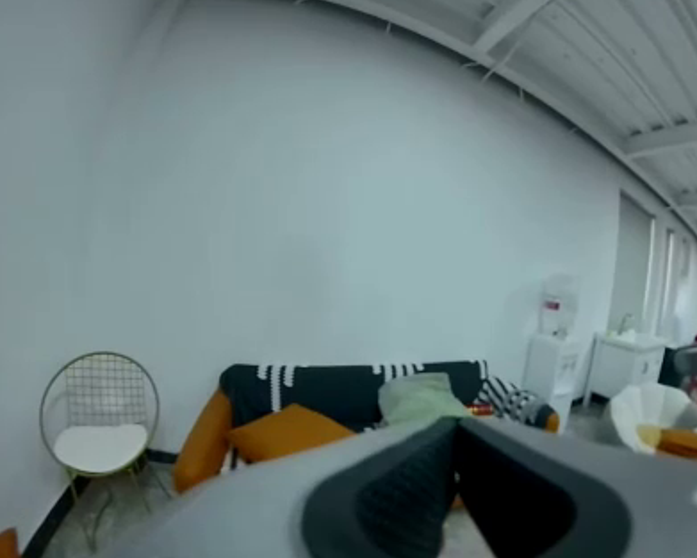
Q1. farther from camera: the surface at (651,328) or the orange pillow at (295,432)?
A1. The surface at (651,328) is farther.

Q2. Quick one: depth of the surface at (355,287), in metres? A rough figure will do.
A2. Its depth is about 1.65 metres.

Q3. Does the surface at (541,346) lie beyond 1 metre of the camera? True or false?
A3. true

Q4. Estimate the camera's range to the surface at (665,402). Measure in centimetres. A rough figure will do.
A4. It's 116 centimetres away.

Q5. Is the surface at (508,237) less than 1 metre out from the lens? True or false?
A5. false

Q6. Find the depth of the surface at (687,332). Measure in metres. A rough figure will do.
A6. 2.63 metres.

